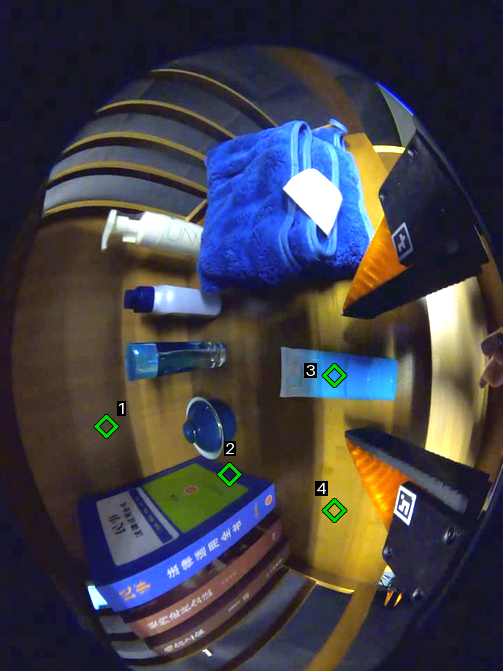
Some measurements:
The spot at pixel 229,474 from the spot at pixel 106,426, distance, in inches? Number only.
7.8

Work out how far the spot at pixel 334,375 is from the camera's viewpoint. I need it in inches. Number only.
6.7

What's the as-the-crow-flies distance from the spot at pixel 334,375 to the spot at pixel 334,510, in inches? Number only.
5.6

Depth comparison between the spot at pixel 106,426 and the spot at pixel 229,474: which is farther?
spot at pixel 229,474

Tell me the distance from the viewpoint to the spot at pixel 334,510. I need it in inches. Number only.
6.5

